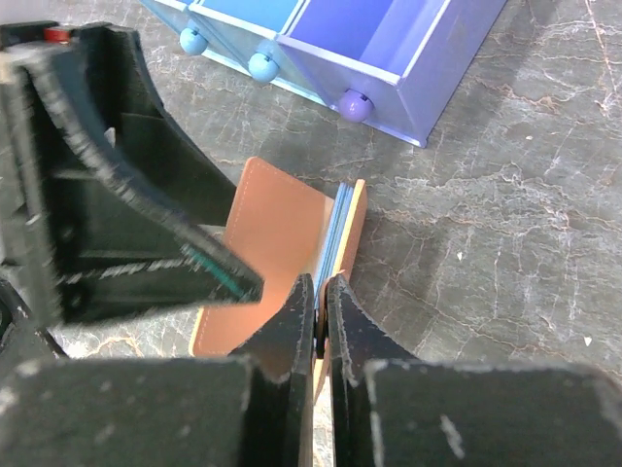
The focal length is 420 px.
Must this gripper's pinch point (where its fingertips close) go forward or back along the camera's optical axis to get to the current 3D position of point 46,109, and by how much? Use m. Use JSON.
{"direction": "back", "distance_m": 0.021}

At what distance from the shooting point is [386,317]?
23.9 centimetres

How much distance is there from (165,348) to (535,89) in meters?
0.29

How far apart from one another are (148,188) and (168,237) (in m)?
0.02

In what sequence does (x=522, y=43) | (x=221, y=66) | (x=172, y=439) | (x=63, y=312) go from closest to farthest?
(x=172, y=439), (x=63, y=312), (x=522, y=43), (x=221, y=66)

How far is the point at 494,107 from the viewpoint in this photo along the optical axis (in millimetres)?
238

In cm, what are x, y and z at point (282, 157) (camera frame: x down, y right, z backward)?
(-5.4, -2.0, -29.7)

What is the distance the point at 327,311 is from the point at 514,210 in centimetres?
15.6

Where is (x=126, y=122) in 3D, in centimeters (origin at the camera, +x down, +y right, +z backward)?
(-5.6, -9.3, -21.5)

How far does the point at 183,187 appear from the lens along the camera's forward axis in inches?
9.27

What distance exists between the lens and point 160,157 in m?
0.23

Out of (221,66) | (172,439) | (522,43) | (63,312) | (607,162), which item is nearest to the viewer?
(172,439)

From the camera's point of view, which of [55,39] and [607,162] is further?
[607,162]

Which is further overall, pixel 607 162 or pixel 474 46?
pixel 474 46

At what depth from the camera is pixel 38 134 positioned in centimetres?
13.1

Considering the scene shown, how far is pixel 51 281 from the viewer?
0.491 feet

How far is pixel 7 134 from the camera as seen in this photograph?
133mm

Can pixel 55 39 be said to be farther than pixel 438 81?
No

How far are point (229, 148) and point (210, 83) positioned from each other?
0.218 feet

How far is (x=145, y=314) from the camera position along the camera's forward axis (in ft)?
0.58

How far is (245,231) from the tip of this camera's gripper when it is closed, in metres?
0.06

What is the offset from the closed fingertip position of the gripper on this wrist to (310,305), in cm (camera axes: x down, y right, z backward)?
(0.2, -0.4, 3.7)

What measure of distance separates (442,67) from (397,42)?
0.07 m

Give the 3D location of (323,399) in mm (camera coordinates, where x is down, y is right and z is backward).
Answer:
(35, 3, -88)

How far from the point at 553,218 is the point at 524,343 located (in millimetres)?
66

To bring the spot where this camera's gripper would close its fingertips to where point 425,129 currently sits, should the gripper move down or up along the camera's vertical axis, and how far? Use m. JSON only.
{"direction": "up", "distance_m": 0.077}

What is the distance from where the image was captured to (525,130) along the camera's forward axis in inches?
8.97
